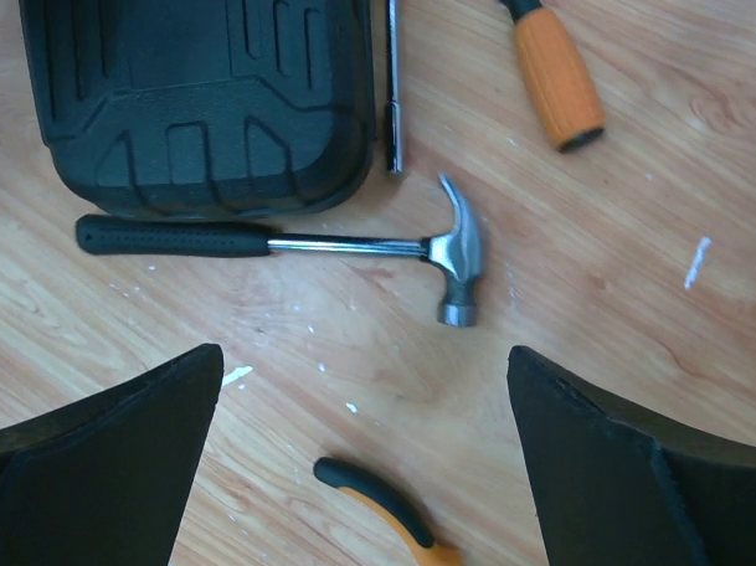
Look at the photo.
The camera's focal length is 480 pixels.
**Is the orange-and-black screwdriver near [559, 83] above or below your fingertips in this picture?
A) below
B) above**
B

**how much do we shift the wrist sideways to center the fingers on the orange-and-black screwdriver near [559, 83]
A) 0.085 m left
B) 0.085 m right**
B

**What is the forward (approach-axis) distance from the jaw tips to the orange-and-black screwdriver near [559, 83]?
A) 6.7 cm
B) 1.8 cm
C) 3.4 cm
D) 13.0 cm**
D

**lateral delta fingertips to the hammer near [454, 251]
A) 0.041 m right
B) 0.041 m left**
A

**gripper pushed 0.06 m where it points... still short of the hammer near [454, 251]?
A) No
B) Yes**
B

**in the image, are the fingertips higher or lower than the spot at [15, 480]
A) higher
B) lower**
A

